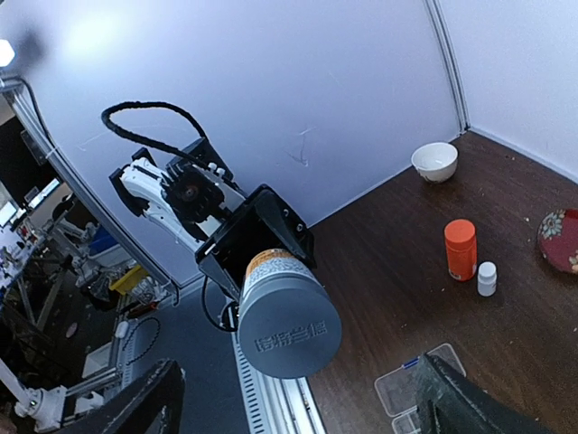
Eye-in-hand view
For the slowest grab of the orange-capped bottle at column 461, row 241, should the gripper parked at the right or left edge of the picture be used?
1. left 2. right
1
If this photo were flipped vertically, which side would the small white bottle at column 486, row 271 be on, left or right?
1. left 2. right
2
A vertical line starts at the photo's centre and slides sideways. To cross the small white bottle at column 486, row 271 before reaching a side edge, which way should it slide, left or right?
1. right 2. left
1
